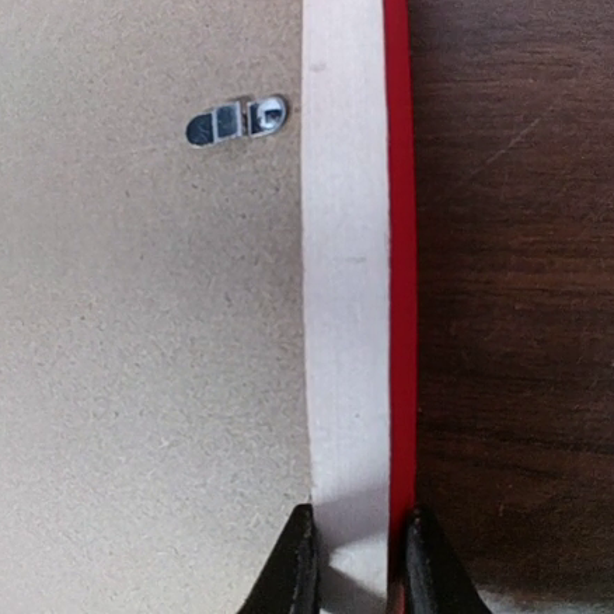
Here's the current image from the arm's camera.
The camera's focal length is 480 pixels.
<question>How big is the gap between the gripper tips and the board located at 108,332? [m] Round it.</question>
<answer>Estimated at 0.09 m.</answer>
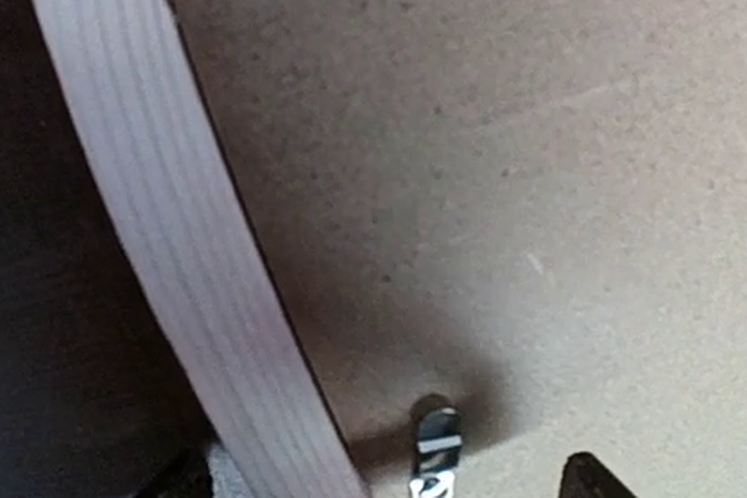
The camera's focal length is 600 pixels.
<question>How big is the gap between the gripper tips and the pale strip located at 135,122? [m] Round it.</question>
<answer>Estimated at 0.07 m.</answer>
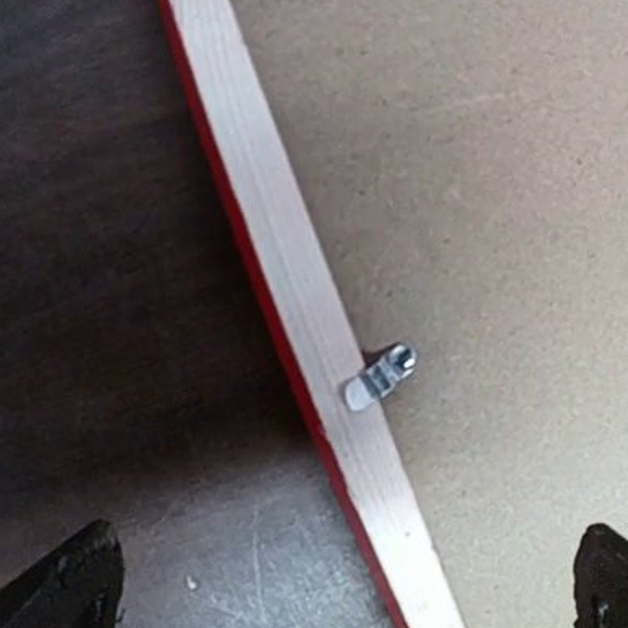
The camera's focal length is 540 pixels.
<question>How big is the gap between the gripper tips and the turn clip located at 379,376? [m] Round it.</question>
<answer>Estimated at 0.05 m.</answer>
